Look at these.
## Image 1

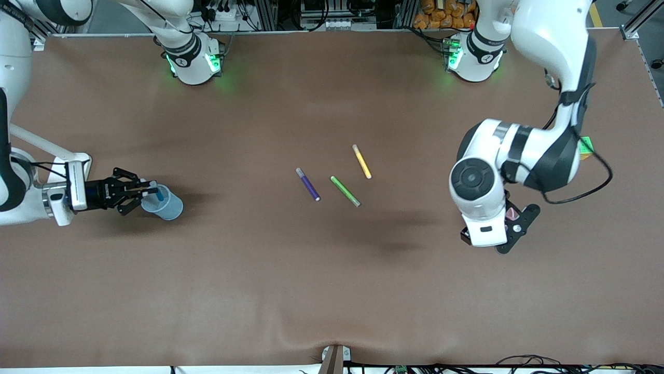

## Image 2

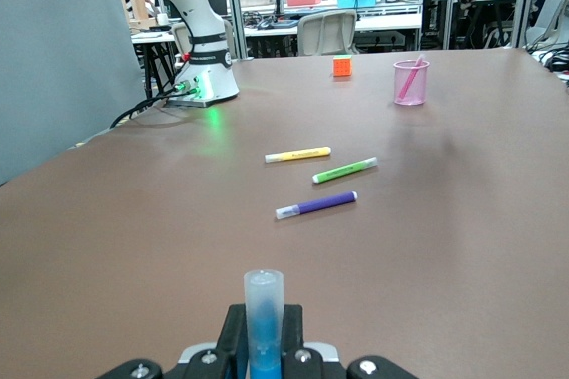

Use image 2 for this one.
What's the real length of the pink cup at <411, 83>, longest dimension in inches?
4.6 in
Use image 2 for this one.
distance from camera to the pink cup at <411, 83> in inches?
38.3 in
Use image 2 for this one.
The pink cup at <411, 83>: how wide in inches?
2.9 in
